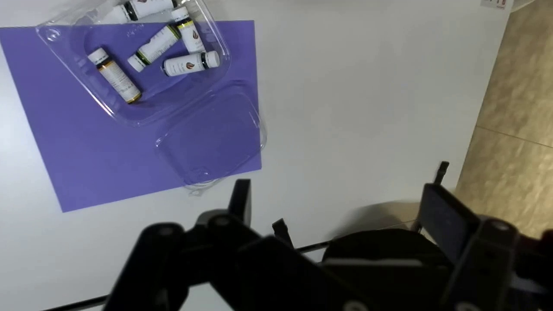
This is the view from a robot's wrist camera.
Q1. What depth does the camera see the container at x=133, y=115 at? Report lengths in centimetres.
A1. 47.5

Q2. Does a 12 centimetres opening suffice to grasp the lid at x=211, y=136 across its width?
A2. No

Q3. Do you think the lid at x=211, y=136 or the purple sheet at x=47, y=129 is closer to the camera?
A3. purple sheet

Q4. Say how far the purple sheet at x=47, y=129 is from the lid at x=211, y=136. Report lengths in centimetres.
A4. 22.8

